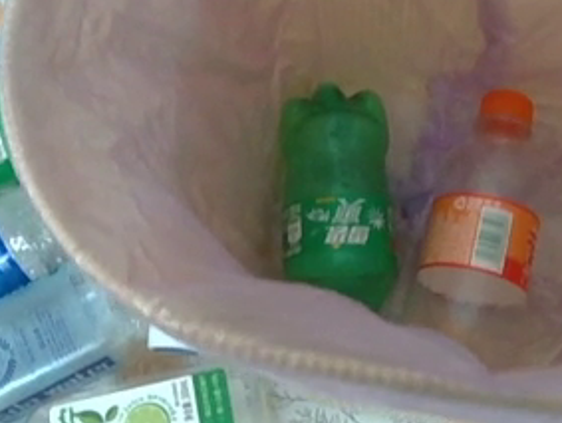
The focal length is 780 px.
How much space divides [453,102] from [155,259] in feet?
1.103

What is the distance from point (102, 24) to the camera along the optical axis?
211mm

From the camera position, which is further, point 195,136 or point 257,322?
point 195,136

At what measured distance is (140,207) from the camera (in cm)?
17.7

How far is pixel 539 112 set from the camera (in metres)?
0.445

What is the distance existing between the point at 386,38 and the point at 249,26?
0.303 ft

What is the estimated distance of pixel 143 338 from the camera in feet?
1.361

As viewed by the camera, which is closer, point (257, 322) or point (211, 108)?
point (257, 322)

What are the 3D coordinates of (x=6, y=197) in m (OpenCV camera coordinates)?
(-0.152, -0.008, 0.438)

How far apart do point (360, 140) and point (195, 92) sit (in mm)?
144

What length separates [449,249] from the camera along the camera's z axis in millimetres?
392

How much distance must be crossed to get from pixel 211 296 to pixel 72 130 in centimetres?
5.2

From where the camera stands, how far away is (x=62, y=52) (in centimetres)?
18.9

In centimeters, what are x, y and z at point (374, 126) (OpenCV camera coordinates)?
(5.2, -4.7, 43.1)

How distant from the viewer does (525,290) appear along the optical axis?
1.284ft

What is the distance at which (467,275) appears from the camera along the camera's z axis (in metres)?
0.385
